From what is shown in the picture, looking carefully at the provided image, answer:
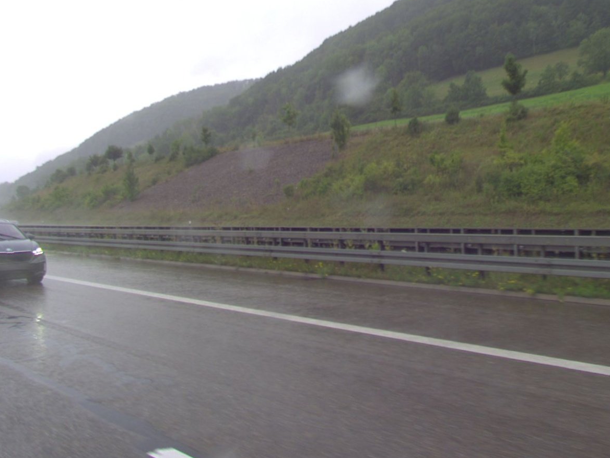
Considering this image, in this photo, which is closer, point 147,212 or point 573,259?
point 573,259

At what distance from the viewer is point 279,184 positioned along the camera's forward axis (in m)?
61.9

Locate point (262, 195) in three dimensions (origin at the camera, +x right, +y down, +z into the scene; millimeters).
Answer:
(-4803, -3801, 60254)

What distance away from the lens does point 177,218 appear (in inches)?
2540

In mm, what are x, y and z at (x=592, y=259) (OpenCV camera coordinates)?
(5145, 532, 9141)

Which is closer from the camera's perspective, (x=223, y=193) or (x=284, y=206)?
(x=284, y=206)

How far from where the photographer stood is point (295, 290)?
48.4 ft

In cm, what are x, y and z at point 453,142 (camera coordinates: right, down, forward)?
(1459, -823, 5043)

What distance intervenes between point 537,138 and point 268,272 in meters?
35.4

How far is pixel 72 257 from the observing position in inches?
992

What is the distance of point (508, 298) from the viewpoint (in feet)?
33.3

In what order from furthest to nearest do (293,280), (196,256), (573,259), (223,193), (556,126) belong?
(223,193) → (556,126) → (196,256) → (293,280) → (573,259)

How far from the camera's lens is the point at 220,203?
209ft

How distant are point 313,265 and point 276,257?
1290mm

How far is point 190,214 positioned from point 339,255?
169ft

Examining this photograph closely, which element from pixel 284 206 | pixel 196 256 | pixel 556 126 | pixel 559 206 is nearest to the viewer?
pixel 196 256

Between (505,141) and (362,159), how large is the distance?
64.2 feet

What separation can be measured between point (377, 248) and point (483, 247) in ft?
8.54

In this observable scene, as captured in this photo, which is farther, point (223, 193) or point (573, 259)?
point (223, 193)

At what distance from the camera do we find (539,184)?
33581 millimetres

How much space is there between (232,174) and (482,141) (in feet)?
131

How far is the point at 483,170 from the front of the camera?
122 feet

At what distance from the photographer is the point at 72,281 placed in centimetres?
1391
